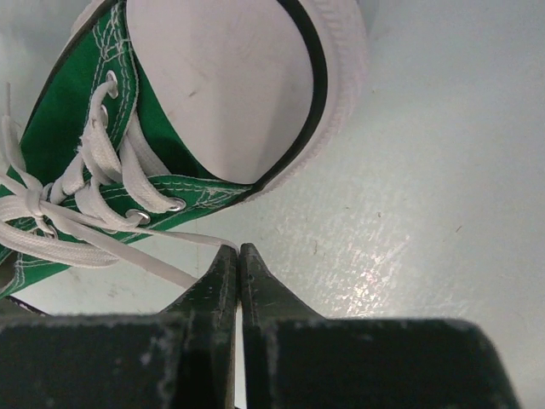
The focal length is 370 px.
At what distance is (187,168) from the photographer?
0.128 metres

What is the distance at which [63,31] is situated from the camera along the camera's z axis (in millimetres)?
159

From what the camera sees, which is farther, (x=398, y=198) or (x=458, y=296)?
(x=458, y=296)

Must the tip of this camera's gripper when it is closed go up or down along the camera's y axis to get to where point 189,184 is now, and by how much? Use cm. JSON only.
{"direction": "up", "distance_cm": 2.5}

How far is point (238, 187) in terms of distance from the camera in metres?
0.127

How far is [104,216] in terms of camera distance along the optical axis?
133 mm

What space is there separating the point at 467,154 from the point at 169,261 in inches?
6.96

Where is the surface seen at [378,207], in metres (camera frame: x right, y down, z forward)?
(0.045, 0.001, 0.162)

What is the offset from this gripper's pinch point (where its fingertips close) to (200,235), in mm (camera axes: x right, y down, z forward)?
(-28, 0, 61)

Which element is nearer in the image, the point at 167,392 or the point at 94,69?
the point at 167,392

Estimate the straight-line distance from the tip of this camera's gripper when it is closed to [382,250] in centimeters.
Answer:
7.0

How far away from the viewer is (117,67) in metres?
0.121

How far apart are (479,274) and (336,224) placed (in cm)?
6.4

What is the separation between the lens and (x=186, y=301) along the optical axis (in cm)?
8.6

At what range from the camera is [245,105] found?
0.112 m

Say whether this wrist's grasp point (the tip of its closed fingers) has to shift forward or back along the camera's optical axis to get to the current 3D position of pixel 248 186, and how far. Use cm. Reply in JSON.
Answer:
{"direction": "back", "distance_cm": 2.2}

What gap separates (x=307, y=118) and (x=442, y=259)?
0.098m

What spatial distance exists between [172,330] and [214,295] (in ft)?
0.188

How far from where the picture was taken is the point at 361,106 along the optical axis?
13.9 cm

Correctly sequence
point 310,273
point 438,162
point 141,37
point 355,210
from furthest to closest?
point 310,273, point 355,210, point 438,162, point 141,37

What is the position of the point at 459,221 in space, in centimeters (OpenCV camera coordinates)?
(7.5, 0.7, 15.4)

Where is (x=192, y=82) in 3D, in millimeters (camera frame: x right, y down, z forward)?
(-25, -38, 112)

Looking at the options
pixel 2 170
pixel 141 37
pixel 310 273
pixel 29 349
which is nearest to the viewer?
pixel 29 349

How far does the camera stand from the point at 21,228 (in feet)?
0.515

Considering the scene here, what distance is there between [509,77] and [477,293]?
0.098m

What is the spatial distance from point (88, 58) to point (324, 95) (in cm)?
8.6
